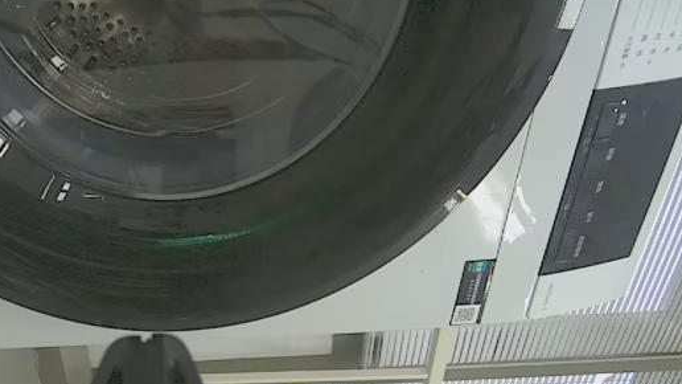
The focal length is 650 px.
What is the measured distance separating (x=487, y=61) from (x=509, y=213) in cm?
14.4

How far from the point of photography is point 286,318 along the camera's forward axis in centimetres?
50.4

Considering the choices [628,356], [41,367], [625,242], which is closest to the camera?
[625,242]

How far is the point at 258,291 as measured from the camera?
46.2 cm

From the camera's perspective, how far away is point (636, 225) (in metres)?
0.573

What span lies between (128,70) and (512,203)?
0.972ft

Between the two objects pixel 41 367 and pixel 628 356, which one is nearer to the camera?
pixel 41 367

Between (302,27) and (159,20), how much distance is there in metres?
0.097

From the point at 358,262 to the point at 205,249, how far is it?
4.41 inches

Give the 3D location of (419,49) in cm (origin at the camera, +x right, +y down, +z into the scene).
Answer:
(4.6, -8.7, 44.2)

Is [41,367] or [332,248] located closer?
[332,248]

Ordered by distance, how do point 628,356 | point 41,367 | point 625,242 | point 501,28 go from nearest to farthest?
point 501,28, point 625,242, point 41,367, point 628,356

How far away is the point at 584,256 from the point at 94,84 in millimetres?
407

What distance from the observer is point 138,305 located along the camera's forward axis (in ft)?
1.465

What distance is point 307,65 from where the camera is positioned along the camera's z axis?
1.524 feet

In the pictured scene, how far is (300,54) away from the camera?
46.2 centimetres

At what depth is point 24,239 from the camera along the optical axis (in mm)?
427

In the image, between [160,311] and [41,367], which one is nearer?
[160,311]

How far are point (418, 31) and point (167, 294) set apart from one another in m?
0.241

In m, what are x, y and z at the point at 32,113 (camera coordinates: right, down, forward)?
(-0.217, -0.060, 0.436)

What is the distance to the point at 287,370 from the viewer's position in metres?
1.860

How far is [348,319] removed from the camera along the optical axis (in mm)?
516

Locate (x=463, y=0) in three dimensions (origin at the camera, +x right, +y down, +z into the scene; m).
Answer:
(0.067, -0.109, 0.419)
